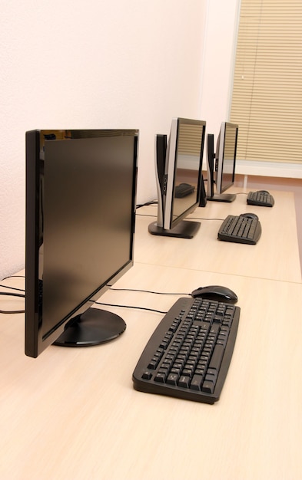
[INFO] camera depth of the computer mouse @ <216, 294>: 1.6 m
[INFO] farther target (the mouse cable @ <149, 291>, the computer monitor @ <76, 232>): The mouse cable
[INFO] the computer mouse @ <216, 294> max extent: 0.1 m
